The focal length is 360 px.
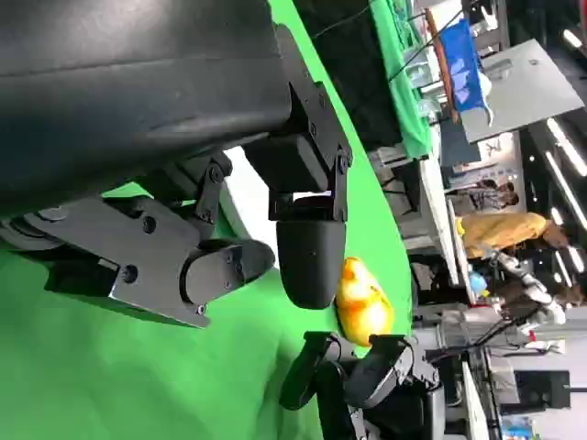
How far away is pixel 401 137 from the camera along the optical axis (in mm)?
1038

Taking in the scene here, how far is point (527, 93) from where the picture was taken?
1309 millimetres

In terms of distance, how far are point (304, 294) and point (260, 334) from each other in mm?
150

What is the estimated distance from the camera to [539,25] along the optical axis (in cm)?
479.1

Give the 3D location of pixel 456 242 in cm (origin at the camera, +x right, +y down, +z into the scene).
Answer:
(108.8, 14.6, 248.9)

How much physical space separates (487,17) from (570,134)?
196.9 cm

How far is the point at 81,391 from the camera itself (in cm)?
15.2

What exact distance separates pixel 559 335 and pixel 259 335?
266.9 cm

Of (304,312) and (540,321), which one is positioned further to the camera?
(540,321)

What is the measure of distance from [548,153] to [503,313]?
11.485 ft

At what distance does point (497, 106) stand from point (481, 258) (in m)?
1.585

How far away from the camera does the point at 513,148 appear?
4.725 meters

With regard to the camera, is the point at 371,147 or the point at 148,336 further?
the point at 371,147

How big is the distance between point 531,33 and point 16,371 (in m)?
6.325

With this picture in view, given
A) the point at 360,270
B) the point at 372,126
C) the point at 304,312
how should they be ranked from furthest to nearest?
the point at 372,126
the point at 360,270
the point at 304,312

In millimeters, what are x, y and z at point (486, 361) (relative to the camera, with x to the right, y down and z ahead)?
(1314, 986, 2504)

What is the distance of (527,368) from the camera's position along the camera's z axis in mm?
2502

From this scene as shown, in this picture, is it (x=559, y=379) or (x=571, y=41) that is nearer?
(x=559, y=379)

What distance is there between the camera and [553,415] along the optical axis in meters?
2.433

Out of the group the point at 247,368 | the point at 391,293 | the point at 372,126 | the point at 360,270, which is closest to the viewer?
the point at 247,368

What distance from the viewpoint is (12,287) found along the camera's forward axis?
13.8 centimetres

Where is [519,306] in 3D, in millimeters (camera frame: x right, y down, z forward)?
(1445, 560, 2341)

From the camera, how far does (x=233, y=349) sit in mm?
244
